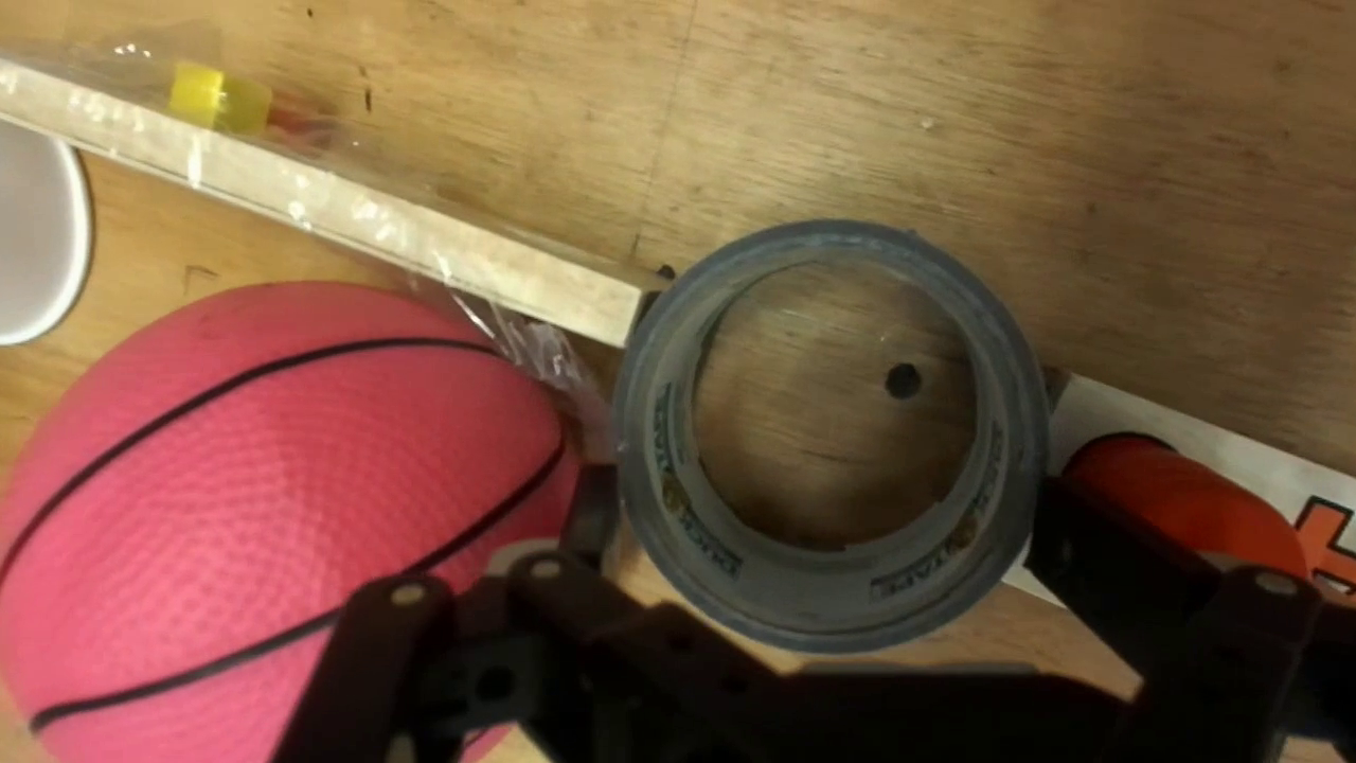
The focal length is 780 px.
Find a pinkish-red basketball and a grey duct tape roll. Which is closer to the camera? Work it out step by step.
Pinkish-red basketball: at (264, 457), depth ~ 13.0 cm
Grey duct tape roll: at (817, 604), depth ~ 17.7 cm
Compare the depths: 13.0 < 17.7
Closer: pinkish-red basketball
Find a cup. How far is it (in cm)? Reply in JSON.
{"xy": [36, 229], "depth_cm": 24.4}
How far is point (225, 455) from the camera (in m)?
0.129
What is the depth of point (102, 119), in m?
0.180
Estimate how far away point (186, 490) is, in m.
0.127
